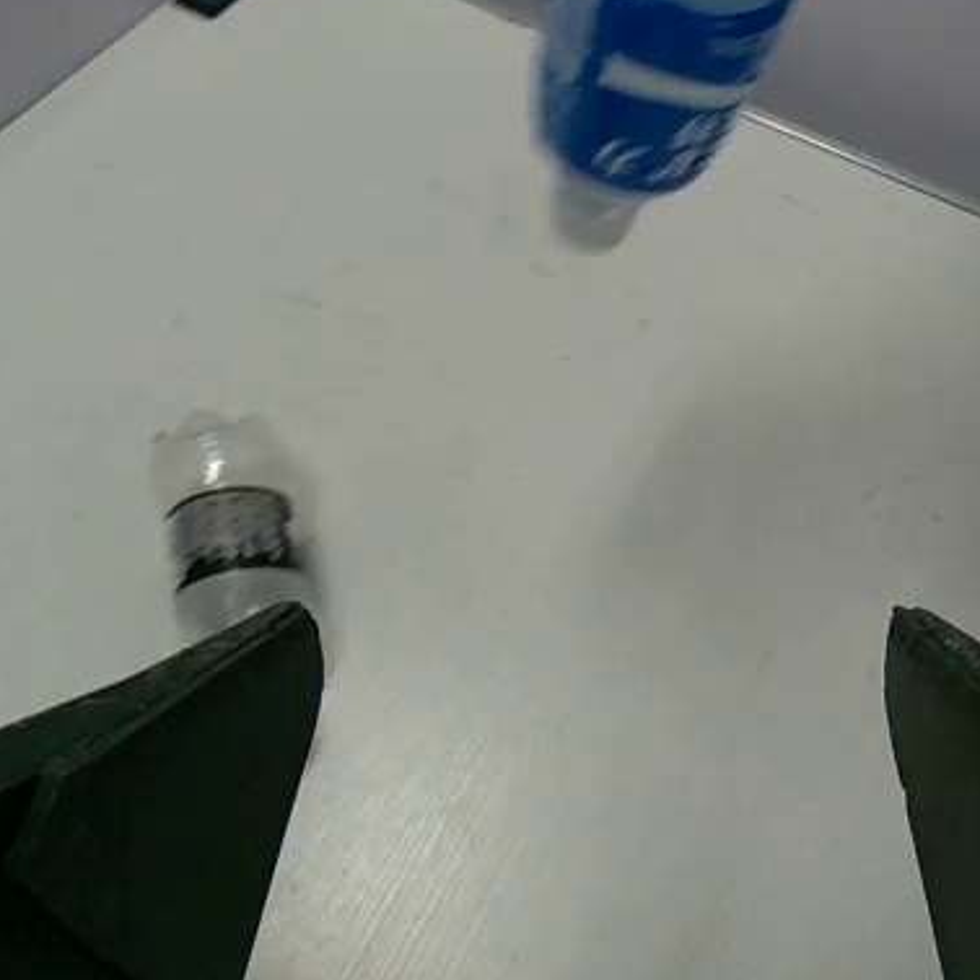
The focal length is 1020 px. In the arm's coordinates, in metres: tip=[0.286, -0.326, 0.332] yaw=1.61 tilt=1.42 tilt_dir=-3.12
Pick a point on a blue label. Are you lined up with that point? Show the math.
Blue label: at (644, 76)
Where the gripper would land if lowered vertically: (536, 945)
Gap right in the image ≈ 0.011 m
Gap up in the image ≈ 0.174 m
Image right, in the arm's axes = (cos(yaw), sin(yaw)) = (cos(1.61), sin(1.61)) = (-0.039, 0.999)
Image up, in the arm's axes = (-sin(yaw), cos(yaw)) = (-0.999, -0.039)
Move = gap right × image right + gap up × image up = 0.011 × (-0.039, 0.999) + 0.174 × (-0.999, -0.039) = (-0.174, 0.004) m
Target = tip + move = (0.286, -0.326) + (-0.174, 0.004) = (0.112, -0.322) m
Distance to move = √((-0.174)² + 0.004²) = 0.174 m
Lined up (within 0.02 m)? 0.174 ≥ 0.02, so no
